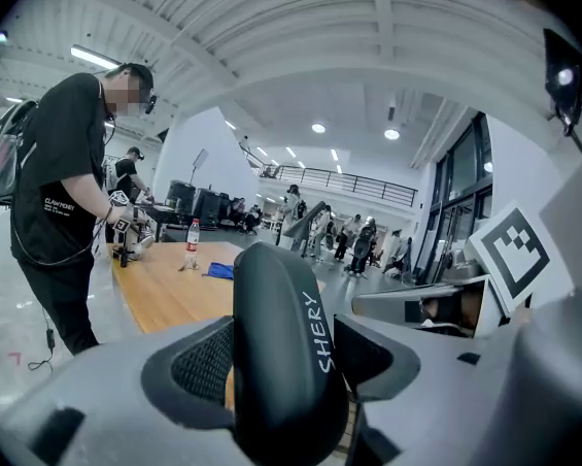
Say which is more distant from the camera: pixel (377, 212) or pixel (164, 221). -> pixel (377, 212)
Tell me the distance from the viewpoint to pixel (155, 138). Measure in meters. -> 3.49
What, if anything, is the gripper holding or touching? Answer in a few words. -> A dark, rounded object with white lettering
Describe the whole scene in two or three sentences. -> This is a wide-angle view of a large, bright indoor hall with a high white ceiling, tall windows and a railed upper level. On the left, a person in black wearing a cap and a backpack stands at a long wooden table with a bottle on it, and many other people are further back. Parts of the gripper fill the foreground, and a black and white square marker is on the right.
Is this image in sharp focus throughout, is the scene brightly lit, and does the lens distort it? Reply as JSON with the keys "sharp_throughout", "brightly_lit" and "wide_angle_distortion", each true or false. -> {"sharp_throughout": false, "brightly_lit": true, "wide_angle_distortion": true}
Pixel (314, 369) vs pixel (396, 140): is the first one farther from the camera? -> no
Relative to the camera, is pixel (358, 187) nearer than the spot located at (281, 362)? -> no
